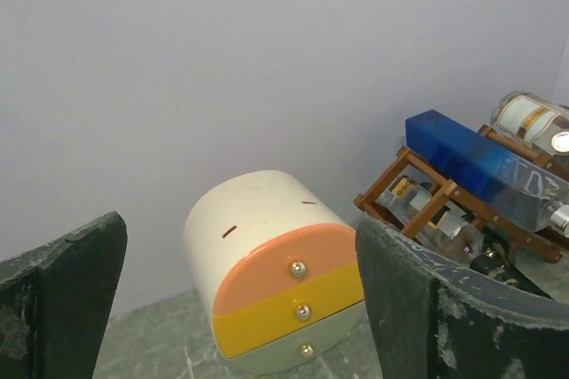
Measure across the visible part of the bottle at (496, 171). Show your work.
Physical span ≈ 7.7 cm
Edges: (481, 199), (508, 150)
Span in the image = √((508 - 481)² + (199 - 150)²) = 56 px
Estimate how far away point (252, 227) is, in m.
0.512
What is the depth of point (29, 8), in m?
0.502
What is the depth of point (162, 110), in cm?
61.6
